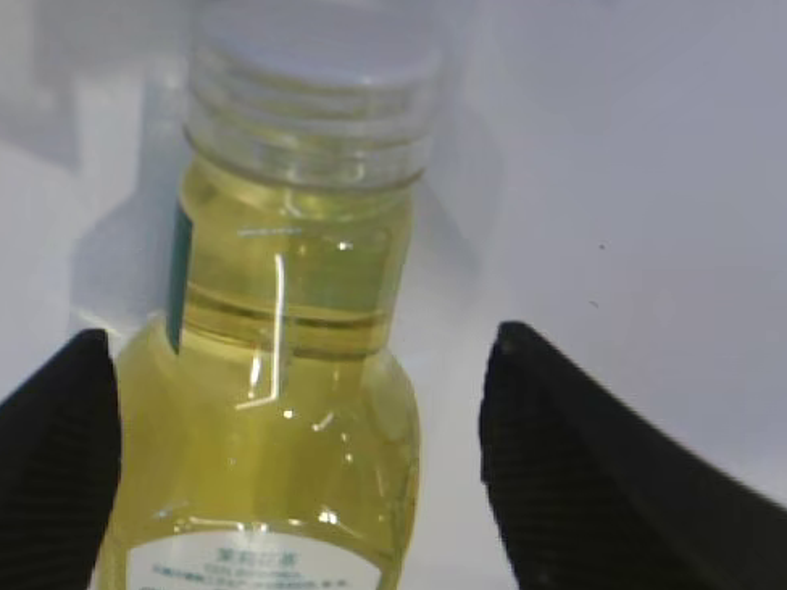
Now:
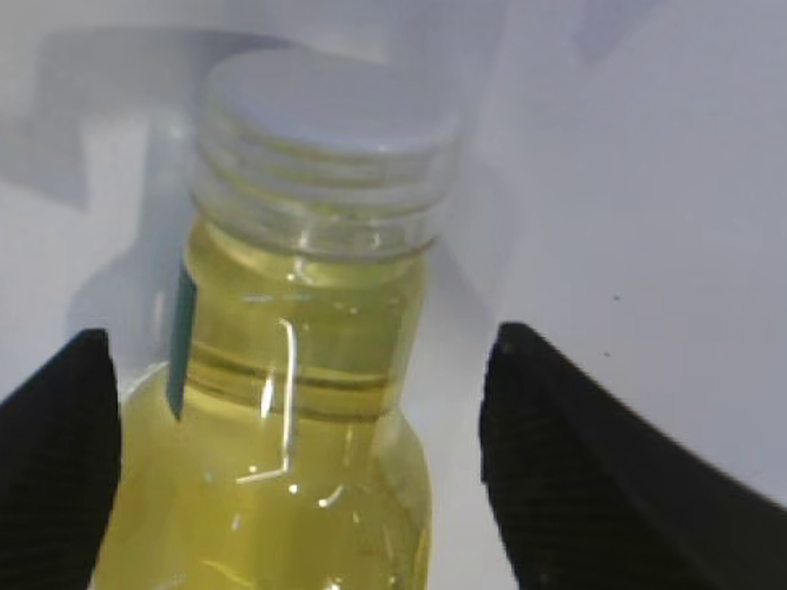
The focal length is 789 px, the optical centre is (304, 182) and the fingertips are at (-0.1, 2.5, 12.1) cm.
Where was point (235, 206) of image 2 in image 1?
[227, 142]
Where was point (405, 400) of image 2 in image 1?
[394, 343]
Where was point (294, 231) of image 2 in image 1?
[283, 164]
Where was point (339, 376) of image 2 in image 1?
[329, 314]
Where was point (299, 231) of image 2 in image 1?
[288, 163]
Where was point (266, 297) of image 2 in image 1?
[258, 230]
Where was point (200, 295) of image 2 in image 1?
[196, 230]
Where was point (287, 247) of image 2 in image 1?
[277, 180]
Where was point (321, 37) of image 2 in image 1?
out of view
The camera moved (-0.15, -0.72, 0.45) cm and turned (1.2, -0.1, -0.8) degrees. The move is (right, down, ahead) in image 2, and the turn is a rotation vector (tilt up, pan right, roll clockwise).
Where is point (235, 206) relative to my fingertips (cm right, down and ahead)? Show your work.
Same point in image 1: (227, 142)
Lens distortion: small
Corrected for the turn = (227, 142) rotated by (-1.2, 0.1, 0.8) degrees = (229, 157)
Shift in y = 157 - 206 = -49 px
Pixels from centre = 157 - 182 = -25 px
Depth = (focal length * move down - pixels from centre * move ahead) / shift = (789 * (-0.72) - (-25) * 0.45) / (-49) = (-568.08 - (-11.25)) / (-49) = -556.83 / (-49) = 11.4 cm
Right of the camera = (x - centre x) * depth / focal length = (235 - 304) * 11.4 / 789 = -1.0 cm
Down from the camera = (y - centre y) * depth / focal length = (206 - 182) * 11.4 / 789 = 0.3 cm
From the fingertips = (right, down, depth) - fingertips = (-1.0, 0.3, 11.4) - (-0.1, 2.5, 12.1) = (-0.9, -2.2, -0.7) cm
If I closed now, would that point be between the fingertips? no
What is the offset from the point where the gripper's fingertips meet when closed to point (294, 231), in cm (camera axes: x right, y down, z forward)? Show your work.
Same point in image 1: (283, 164)
Lens distortion: small
Corrected for the turn = (283, 164) rotated by (-1.2, 0.1, 0.8) degrees = (285, 180)
Shift in y = 180 - 231 = -51 px
Pixels from centre = 180 - 182 = -2 px
Depth = (focal length * move down - pixels from centre * move ahead) / shift = (789 * (-0.72) - (-2) * 0.45) / (-51) = (-568.08 - (-0.9)) / (-51) = -567.18 / (-51) = 11.1 cm
Right of the camera = (x - centre x) * depth / focal length = (294 - 304) * 11.1 / 789 = -0.1 cm
Down from the camera = (y - centre y) * depth / focal length = (231 - 182) * 11.1 / 789 = 0.7 cm
From the fingertips = (right, down, depth) - fingertips = (-0.1, 0.7, 11.1) - (-0.1, 2.5, 12.1) = (0.0, -1.8, -1.0) cm
If I closed now, would that point be between the fingertips? no
